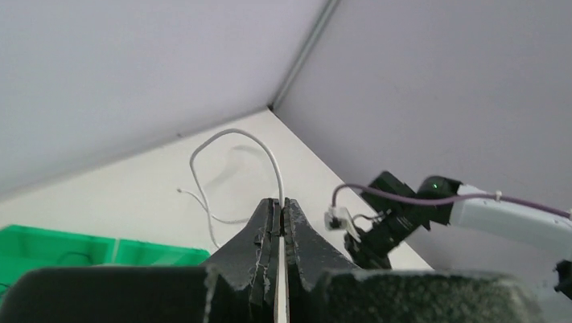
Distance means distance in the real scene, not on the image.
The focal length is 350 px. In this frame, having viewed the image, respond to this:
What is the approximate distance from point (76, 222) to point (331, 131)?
68.9cm

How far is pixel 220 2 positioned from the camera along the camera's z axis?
642 millimetres

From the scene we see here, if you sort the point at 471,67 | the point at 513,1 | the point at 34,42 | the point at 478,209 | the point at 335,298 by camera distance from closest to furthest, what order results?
the point at 335,298 → the point at 34,42 → the point at 478,209 → the point at 513,1 → the point at 471,67

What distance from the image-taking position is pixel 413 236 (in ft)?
3.315

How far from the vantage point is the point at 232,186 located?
32.32 inches

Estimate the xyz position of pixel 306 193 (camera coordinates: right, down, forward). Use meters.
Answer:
(0.052, 0.083, 0.913)

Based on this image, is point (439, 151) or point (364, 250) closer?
point (364, 250)

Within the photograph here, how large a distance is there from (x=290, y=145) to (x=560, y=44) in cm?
65.1

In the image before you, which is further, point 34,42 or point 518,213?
point 518,213

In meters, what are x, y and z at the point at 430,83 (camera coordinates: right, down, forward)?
(0.344, -0.187, 0.830)

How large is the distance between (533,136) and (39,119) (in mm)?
936

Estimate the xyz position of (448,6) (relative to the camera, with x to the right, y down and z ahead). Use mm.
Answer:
(355, -340, 757)

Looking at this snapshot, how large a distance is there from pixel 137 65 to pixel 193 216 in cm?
31.0

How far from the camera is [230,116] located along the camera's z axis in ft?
3.256

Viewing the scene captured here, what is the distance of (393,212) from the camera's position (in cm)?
62.8

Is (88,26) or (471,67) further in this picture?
(471,67)

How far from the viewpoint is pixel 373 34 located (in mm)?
873

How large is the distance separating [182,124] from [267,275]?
818 mm

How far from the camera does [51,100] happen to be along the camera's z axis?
532 mm

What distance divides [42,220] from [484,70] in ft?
2.991

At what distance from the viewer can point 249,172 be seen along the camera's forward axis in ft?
2.870

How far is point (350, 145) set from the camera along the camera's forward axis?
1.011 m

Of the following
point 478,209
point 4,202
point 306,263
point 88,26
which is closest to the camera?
point 306,263
